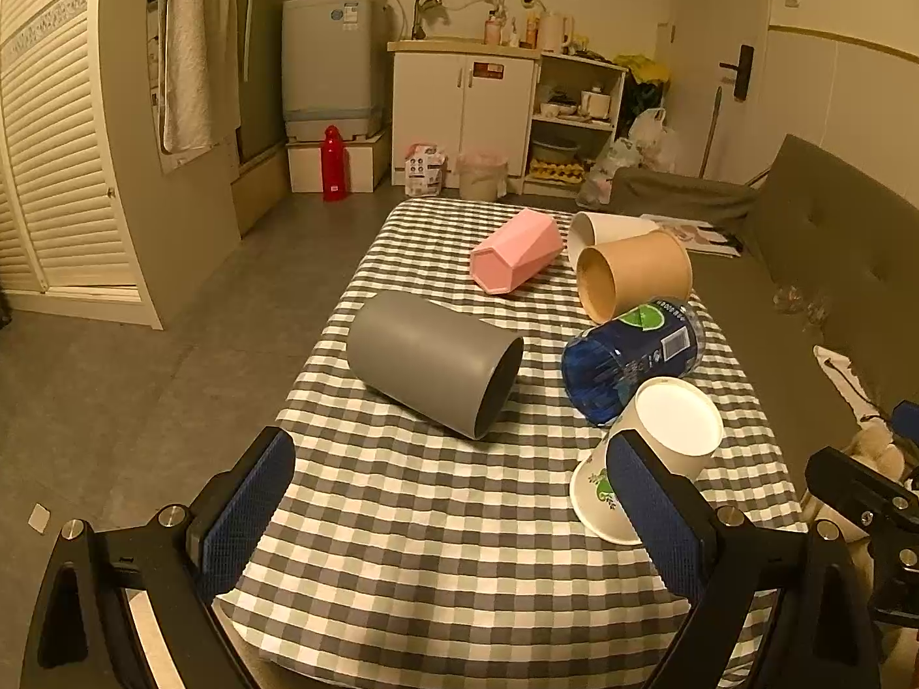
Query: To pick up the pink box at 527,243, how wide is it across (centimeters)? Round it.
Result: 6 centimetres.
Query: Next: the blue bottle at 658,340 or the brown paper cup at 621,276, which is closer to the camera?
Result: The blue bottle.
